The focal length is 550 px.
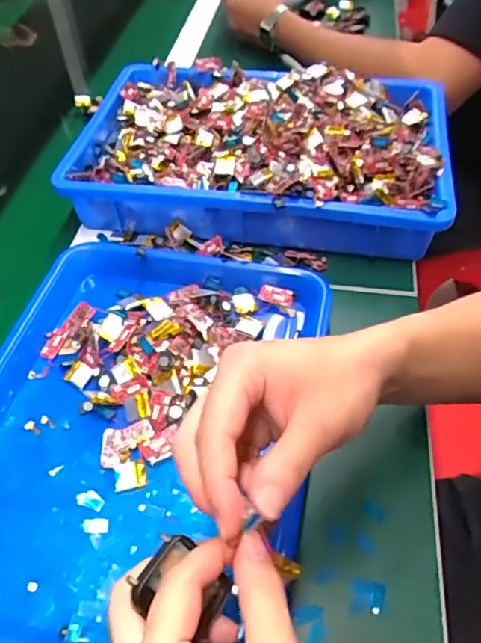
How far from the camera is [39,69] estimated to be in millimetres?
1281

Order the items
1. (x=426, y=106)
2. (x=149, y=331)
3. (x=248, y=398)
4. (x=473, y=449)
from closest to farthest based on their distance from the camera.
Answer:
(x=248, y=398)
(x=149, y=331)
(x=426, y=106)
(x=473, y=449)

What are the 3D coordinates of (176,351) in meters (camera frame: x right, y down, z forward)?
(-0.049, 0.023, 0.418)

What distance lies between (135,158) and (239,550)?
16.51 inches

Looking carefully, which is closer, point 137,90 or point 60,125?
point 137,90

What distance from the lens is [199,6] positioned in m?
0.950

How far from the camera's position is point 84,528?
1.165 feet

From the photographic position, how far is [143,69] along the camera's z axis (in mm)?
642

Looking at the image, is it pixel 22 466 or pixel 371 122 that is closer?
pixel 22 466

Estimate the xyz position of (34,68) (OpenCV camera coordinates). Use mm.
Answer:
(-476, -585, 1273)

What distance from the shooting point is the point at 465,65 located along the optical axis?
606mm

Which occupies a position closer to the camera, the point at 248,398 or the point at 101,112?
the point at 248,398

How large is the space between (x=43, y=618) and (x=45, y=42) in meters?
1.298

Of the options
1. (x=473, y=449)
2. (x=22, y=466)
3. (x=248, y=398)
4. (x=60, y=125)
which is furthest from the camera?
(x=60, y=125)

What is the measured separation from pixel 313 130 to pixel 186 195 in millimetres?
134

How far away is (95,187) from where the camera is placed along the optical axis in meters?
0.507

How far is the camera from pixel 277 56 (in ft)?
2.560

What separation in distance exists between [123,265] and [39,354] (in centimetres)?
11.1

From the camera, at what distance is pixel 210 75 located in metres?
0.637

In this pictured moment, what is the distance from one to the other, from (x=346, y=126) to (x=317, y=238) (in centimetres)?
10.7

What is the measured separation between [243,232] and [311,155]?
9.7 cm

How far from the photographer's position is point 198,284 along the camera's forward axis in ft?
1.632

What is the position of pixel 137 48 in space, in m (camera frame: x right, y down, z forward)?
(-0.202, -0.537, 1.087)
